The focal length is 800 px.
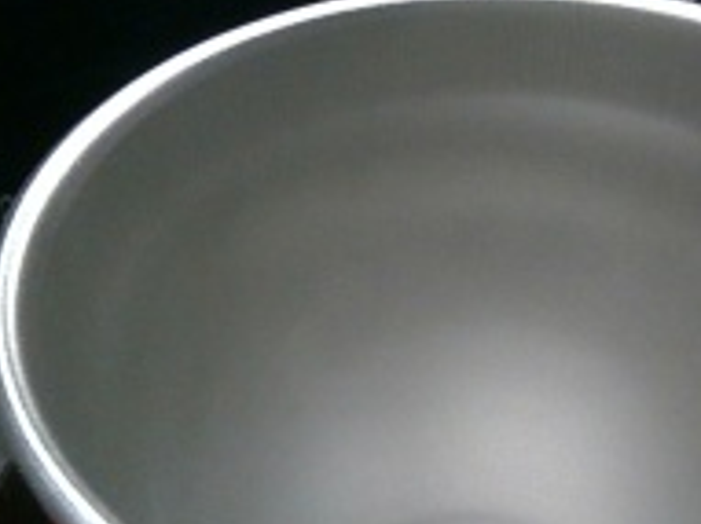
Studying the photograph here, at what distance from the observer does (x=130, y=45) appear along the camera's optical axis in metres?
1.214

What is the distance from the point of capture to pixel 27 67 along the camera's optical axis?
1.152 meters

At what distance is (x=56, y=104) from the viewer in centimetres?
119.4

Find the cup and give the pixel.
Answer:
(530, 342)

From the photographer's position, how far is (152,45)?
1232mm

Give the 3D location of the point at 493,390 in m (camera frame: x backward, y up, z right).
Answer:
(-0.127, -0.021, 0.023)

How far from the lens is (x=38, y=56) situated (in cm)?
115.3

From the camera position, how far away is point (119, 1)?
1.178 m

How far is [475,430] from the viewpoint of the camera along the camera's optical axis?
129mm

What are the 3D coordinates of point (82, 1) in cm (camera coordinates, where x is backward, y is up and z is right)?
(-115.1, 35.1, -36.0)

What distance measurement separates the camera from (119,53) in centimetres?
120.8
